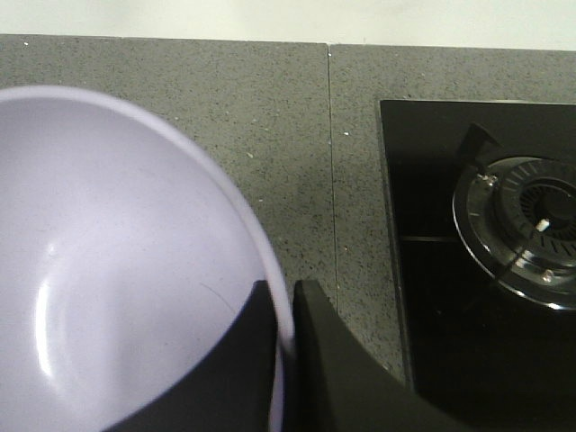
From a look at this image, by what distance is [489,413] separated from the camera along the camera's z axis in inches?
13.98

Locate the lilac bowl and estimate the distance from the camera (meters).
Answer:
(116, 271), 0.162 meters

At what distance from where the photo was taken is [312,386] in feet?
0.25

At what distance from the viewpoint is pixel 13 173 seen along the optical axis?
0.14 meters

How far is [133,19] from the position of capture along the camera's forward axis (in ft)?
1.90

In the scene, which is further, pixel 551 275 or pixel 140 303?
pixel 551 275

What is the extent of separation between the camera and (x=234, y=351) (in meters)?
0.08

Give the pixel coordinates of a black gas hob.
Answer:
(486, 262)

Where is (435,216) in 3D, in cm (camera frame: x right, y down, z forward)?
(14.8, 1.8, 45.2)

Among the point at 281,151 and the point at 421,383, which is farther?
the point at 281,151

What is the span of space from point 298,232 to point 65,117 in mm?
331

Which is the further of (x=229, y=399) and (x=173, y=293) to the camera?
(x=173, y=293)

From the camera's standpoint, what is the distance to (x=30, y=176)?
145 mm

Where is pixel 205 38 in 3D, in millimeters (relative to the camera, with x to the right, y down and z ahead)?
(-111, -215, 600)

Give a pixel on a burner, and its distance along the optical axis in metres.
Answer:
(526, 225), 0.413 metres

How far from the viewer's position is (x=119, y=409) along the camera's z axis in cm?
15.8

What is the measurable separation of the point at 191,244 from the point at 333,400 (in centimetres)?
9.5

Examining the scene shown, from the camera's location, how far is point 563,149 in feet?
1.64

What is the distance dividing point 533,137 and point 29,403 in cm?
52.9

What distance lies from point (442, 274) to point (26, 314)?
0.35 m
